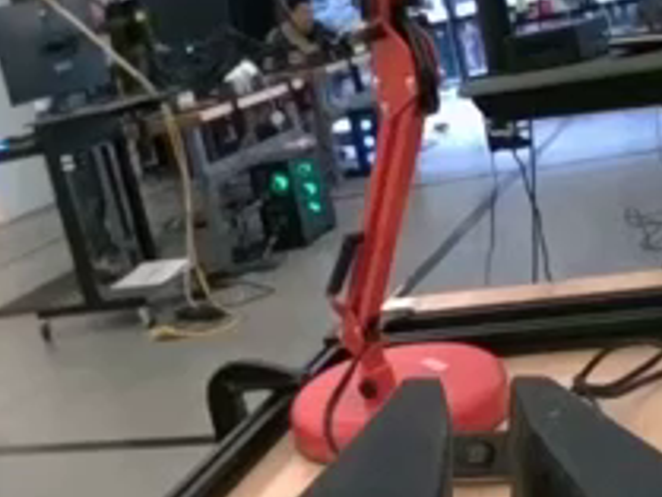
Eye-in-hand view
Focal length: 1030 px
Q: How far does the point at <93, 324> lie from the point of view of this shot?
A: 4.54 m
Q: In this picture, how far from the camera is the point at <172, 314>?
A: 4.35 m
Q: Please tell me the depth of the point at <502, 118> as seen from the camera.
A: 1.43 m
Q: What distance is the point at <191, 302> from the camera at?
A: 4.42 m
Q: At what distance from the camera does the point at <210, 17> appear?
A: 4.86 m
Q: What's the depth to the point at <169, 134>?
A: 4.34 m
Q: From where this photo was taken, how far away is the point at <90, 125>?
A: 4.25 m
